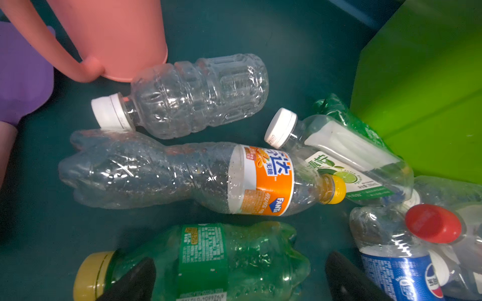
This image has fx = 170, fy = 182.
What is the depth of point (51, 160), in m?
0.153
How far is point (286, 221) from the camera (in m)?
0.195
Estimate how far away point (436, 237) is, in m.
0.138
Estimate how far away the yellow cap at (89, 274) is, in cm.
10.9
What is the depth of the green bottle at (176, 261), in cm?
12.0
